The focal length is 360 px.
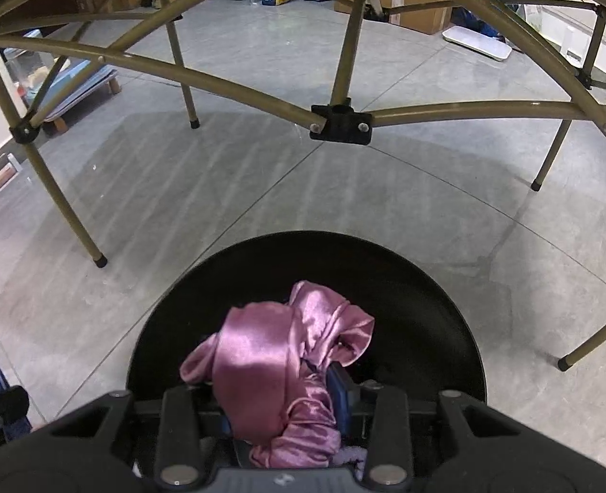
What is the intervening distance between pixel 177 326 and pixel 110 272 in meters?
0.430

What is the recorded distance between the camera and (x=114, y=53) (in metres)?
0.242

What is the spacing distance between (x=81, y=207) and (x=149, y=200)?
0.180 m

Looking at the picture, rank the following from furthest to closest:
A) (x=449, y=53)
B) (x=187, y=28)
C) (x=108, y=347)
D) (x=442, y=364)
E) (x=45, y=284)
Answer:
1. (x=187, y=28)
2. (x=449, y=53)
3. (x=45, y=284)
4. (x=108, y=347)
5. (x=442, y=364)

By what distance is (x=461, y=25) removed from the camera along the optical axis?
1.455 metres

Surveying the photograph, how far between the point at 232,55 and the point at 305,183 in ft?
2.531

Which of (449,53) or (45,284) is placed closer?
(45,284)

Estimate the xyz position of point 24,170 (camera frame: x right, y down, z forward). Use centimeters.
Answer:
(-82.4, -25.9, 80.6)

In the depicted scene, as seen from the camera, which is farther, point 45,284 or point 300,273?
point 45,284

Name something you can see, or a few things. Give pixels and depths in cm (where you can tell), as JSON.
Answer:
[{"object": "black bin", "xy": [451, 325], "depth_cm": 21.7}, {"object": "purple satin cloth", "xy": [279, 363]}]

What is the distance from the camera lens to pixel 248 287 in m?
0.261

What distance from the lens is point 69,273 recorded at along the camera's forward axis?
0.575m

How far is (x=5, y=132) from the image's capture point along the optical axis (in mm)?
744

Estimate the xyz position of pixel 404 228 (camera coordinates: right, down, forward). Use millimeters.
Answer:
(181, -34, 619)

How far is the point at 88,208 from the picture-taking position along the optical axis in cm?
67.8

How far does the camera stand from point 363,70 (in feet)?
3.360

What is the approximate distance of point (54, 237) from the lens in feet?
2.079

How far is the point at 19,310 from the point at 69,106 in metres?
0.693
